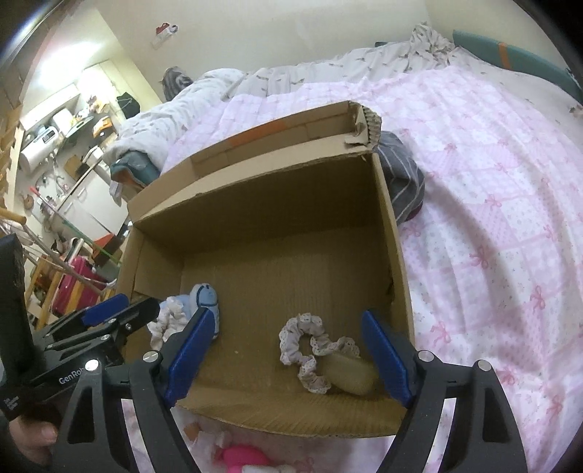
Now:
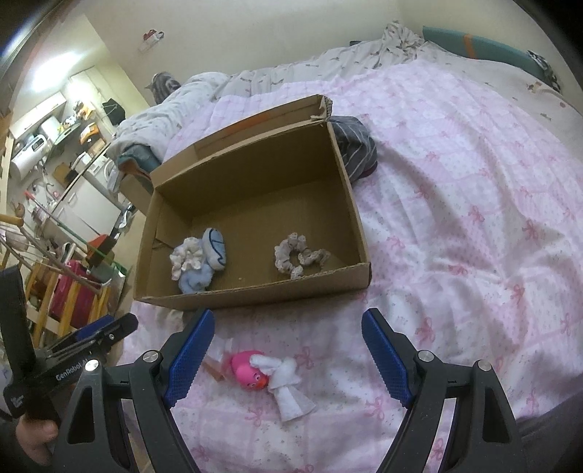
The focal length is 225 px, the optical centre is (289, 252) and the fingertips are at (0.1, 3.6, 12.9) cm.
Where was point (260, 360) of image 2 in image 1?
[253, 470]
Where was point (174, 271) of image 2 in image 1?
[154, 344]
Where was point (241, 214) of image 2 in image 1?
[242, 264]
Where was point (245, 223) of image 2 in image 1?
[246, 279]
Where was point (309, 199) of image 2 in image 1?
[334, 256]
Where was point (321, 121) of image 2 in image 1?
[362, 150]
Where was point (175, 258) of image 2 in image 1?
[153, 327]
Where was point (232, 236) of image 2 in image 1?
[230, 293]
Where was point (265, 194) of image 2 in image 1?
[274, 238]
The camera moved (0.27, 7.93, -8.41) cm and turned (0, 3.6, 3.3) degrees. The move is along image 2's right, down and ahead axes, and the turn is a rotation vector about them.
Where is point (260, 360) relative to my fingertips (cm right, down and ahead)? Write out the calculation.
Same point in image 1: (253, 470)
Lens distortion: too large to triangulate
Depth by eye: about 19.7 cm
Right of the camera: about -2.8 cm
Down from the camera: about 10.4 cm
From the fingertips = (right, down, depth) - fingertips = (-2.8, 10.4, 19.7) - (0.1, 3.6, 12.9) = (-2.9, 6.8, 6.8) cm
Between the fingers? no
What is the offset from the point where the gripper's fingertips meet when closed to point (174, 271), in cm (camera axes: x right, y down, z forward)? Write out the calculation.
Same point in image 1: (154, 344)
Lens distortion: too large to triangulate
Depth by eye: about 26.8 cm
Right of the camera: about -15.2 cm
Down from the camera: about 2.6 cm
From the fingertips = (right, down, depth) - fingertips = (-15.2, 2.6, 26.8) - (0.1, 3.6, 12.9) = (-15.3, -1.0, 13.9) cm
Between the fingers? no
